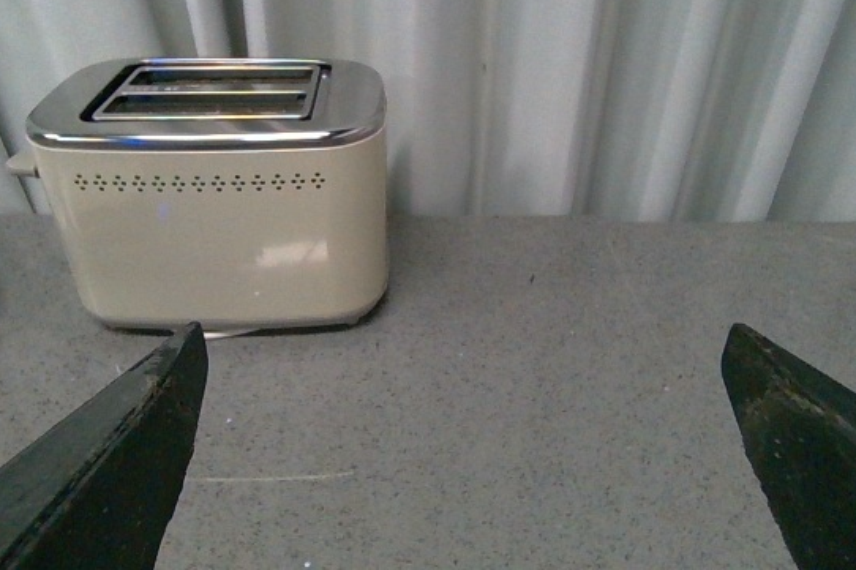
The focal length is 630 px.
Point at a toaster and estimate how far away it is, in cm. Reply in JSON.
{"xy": [217, 217], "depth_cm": 43.8}
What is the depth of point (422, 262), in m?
0.60
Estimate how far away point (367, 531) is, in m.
0.37
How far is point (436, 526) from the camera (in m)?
0.37
